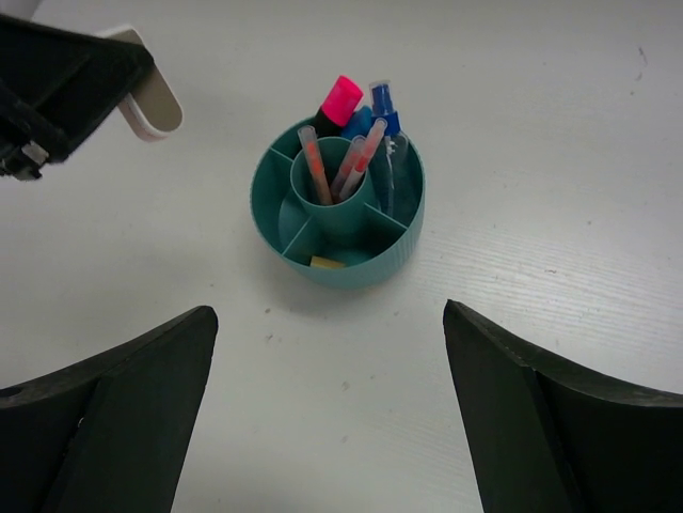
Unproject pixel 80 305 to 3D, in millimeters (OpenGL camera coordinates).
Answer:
(-294, -51, -467)

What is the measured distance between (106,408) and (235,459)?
349mm

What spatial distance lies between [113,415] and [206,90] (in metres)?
0.524

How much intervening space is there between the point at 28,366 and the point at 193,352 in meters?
0.454

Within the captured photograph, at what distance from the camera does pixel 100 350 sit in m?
0.445

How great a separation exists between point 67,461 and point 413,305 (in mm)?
351

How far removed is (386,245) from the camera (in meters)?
0.389

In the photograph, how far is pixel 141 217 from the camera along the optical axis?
19.23 inches

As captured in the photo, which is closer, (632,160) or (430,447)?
(430,447)

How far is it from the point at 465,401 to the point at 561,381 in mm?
50

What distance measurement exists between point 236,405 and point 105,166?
1.123 ft

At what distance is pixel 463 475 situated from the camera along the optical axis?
352 mm

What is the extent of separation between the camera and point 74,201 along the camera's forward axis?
513 millimetres

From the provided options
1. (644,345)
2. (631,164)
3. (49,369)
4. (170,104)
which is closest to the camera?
(170,104)

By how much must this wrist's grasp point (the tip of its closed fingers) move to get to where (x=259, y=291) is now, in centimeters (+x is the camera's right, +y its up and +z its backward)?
(-8.1, -1.3, -28.5)

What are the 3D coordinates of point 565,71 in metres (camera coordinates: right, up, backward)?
(0.239, 0.203, -0.450)

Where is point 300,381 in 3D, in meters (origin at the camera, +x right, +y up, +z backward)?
(-0.041, -0.115, -0.400)

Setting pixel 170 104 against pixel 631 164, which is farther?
pixel 631 164

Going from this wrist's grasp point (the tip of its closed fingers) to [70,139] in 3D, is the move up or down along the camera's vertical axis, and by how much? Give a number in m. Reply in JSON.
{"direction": "up", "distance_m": 0.077}

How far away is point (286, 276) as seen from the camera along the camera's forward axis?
0.434 meters

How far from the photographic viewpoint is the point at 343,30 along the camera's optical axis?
1.704 ft

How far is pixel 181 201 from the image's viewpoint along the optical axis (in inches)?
19.07

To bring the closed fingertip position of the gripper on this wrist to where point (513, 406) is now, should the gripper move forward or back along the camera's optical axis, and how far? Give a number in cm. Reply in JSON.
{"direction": "back", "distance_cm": 6.2}

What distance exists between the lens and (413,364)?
38.6 cm

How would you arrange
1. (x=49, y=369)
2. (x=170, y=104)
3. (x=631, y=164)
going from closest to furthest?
(x=170, y=104), (x=631, y=164), (x=49, y=369)

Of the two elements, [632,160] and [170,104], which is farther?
[632,160]

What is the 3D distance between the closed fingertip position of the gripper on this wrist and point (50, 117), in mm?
171
